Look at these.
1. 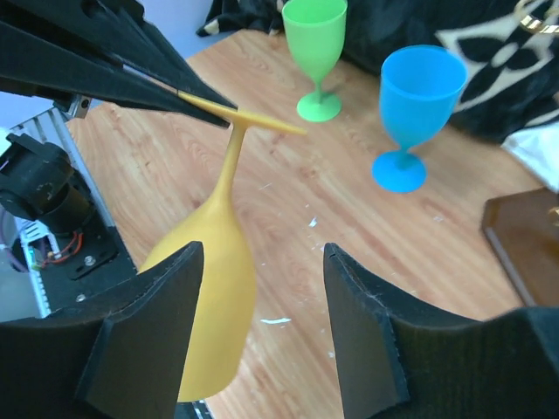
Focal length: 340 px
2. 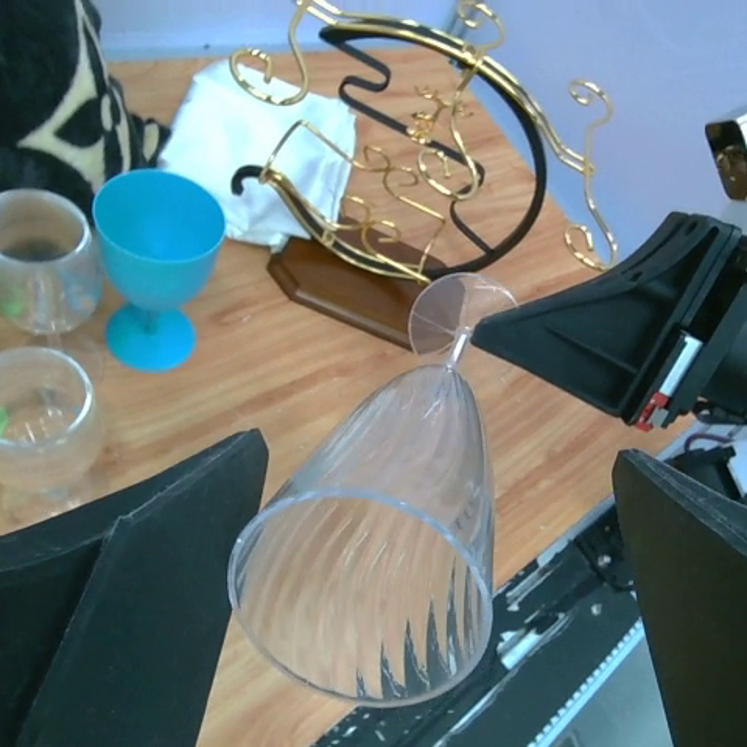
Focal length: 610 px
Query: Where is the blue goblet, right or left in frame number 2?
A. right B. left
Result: B
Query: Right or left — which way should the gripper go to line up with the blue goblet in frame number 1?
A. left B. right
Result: B
